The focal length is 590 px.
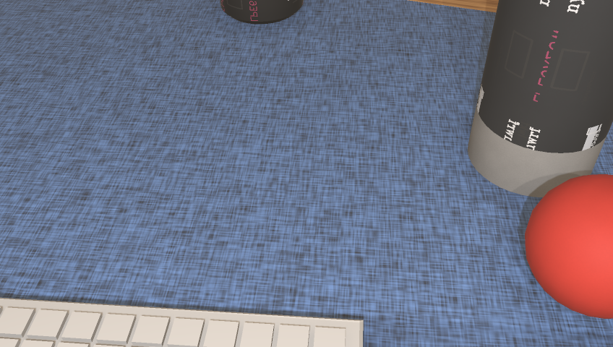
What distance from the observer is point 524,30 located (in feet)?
1.126

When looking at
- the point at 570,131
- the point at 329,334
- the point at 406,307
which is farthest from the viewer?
the point at 570,131

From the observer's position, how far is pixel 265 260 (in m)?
0.371

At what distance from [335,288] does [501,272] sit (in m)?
0.102

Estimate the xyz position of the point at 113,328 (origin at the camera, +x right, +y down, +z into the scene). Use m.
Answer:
(-0.103, 0.083, 0.316)

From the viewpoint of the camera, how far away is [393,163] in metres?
0.437

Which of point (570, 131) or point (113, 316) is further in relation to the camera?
point (570, 131)

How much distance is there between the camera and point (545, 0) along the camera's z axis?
32.4 cm

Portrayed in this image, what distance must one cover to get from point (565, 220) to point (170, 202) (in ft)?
0.822

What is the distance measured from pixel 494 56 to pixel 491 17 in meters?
0.246

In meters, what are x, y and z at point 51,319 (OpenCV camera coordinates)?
(-0.138, 0.079, 0.321)

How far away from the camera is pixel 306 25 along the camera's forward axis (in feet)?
1.942

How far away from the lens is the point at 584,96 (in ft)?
1.152

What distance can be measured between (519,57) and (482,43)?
0.710 ft

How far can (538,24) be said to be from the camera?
0.334m

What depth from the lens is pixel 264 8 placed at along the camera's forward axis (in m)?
0.578

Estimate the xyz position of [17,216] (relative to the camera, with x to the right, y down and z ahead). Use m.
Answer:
(-0.196, 0.029, 0.403)

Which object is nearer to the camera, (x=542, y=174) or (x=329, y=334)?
(x=329, y=334)

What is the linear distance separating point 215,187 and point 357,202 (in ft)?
0.330

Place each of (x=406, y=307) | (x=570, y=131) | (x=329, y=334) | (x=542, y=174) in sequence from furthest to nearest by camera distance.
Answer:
1. (x=542, y=174)
2. (x=570, y=131)
3. (x=406, y=307)
4. (x=329, y=334)

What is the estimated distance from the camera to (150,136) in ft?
1.524

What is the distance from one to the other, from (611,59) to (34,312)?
352 mm

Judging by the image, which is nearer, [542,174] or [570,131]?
[570,131]
